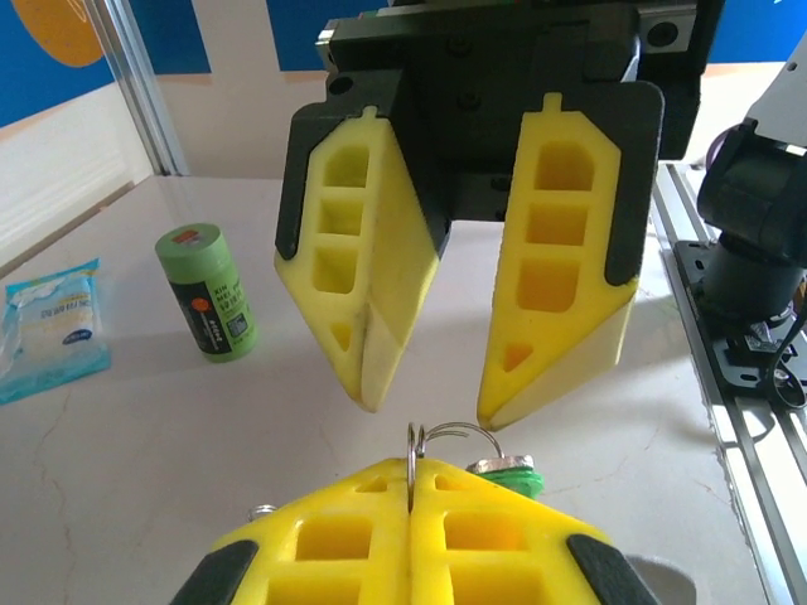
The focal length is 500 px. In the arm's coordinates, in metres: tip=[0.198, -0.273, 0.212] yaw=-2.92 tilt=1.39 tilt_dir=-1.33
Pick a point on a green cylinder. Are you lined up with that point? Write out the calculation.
Green cylinder: at (208, 294)
Going straight down, the gripper lands: below the picture
Error right in the picture ≈ -0.165 m
Error up in the picture ≈ 0.251 m
Picture right, in the arm's axes = (cos(yaw), sin(yaw)) = (cos(-2.92), sin(-2.92)) = (-0.976, -0.220)
Picture up, in the arm's axes = (-sin(yaw), cos(yaw)) = (0.220, -0.976)
Move = error right × picture right + error up × picture up = -0.165 × (-0.976, -0.220) + 0.251 × (0.220, -0.976) = (0.216, -0.209) m
Target = tip + move = (0.198, -0.273) + (0.216, -0.209) = (0.414, -0.482) m
Distance to move = √(0.216² + (-0.209)²) = 0.301 m
Lined up (within 0.02 m)? 0.301 ≥ 0.02, so no
